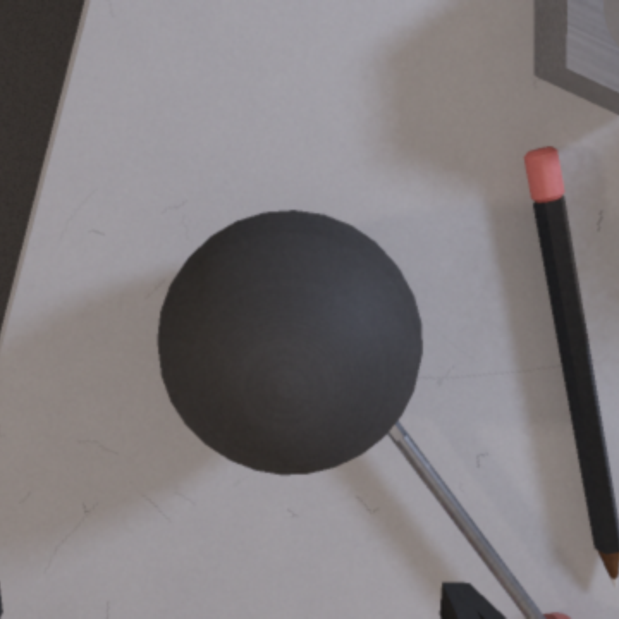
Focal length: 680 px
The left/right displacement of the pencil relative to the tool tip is 0.083 m right.
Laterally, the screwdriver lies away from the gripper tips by 0.061 m right.
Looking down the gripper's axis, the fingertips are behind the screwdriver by 0.063 m.
